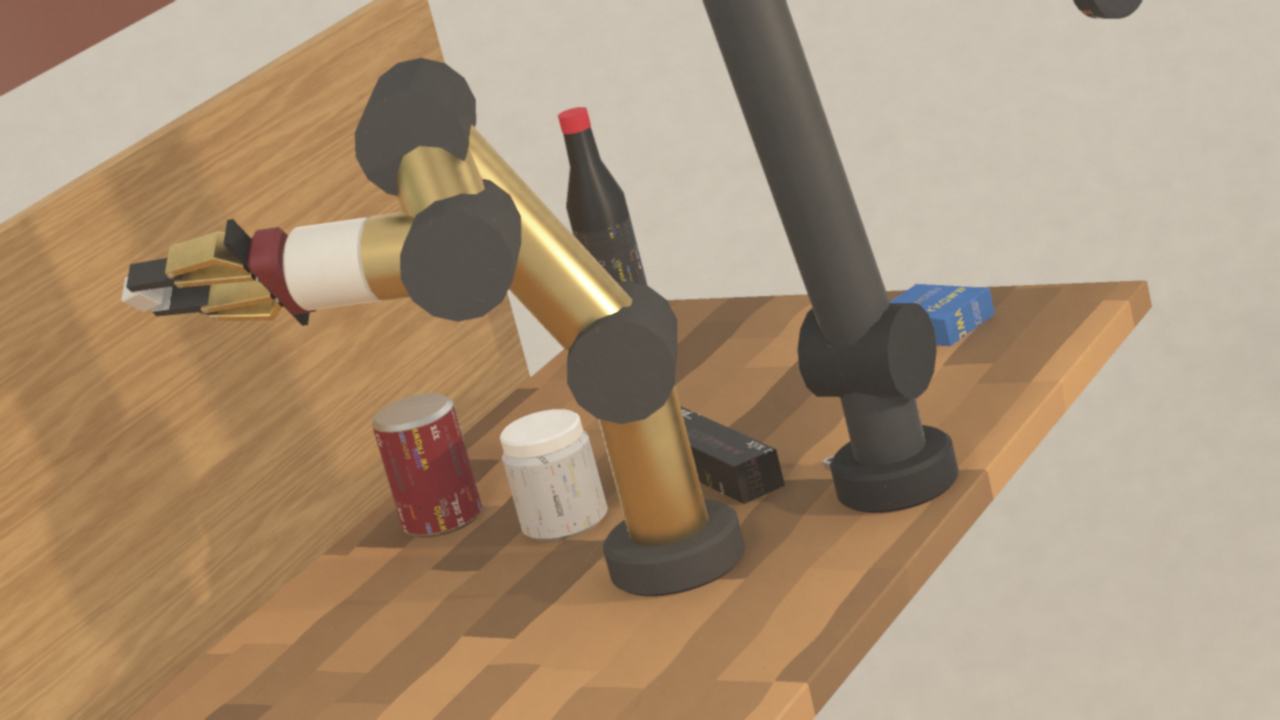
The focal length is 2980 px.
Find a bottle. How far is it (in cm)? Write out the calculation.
Position in the image: (598, 203)
Edge pixels: (566, 208), (623, 193)
Size in the image = √((623 - 566)² + (208 - 193)²) = 59 px
Actual size ≈ 5.8 cm
Depth = focal length · actual size / size in the image = 2980 · 5.8 / 59 = 292.9 cm
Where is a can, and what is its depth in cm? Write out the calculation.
Position in the image: (427, 465)
Edge pixels: (407, 397), (447, 533)
Size in the image = √((447 - 407)² + (533 - 397)²) = 142 px
Actual size ≈ 12.5 cm
Depth = focal length · actual size / size in the image = 2980 · 12.5 / 142 = 262.3 cm
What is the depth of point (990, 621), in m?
3.858
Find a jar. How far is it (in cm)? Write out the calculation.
Position in the image: (552, 475)
Edge pixels: (536, 413), (569, 538)
Size in the image = √((569 - 536)² + (538 - 413)²) = 129 px
Actual size ≈ 11.1 cm
Depth = focal length · actual size / size in the image = 2980 · 11.1 / 129 = 256.4 cm
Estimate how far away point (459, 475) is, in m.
2.612
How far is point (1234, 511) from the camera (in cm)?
398.5
